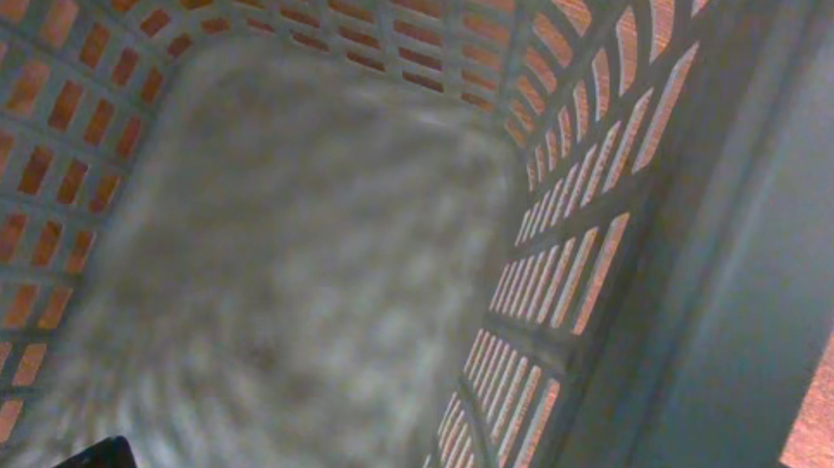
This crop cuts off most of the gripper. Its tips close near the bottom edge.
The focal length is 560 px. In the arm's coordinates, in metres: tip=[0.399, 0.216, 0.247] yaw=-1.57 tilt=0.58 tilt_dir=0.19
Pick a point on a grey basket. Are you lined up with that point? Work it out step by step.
Grey basket: at (296, 266)
Spot straight below the gripper: (463, 378)
Error right in the picture ≈ -0.086 m
Error up in the picture ≈ 0.057 m
Picture right, in the arm's axes = (cos(yaw), sin(yaw)) = (cos(-1.57), sin(-1.57)) = (0.001, -1.000)
Picture up, in the arm's axes = (-sin(yaw), cos(yaw)) = (1.000, 0.001)
Move = error right × picture right + error up × picture up = -0.086 × (0.001, -1.000) + 0.057 × (1.000, 0.001) = (0.057, 0.086) m
Target = tip + move = (0.399, 0.216) + (0.057, 0.086) = (0.456, 0.302) m
Distance to move = √(0.057² + 0.086²) = 0.103 m
Lined up (within 0.02 m)? 0.103 ≥ 0.02, so no
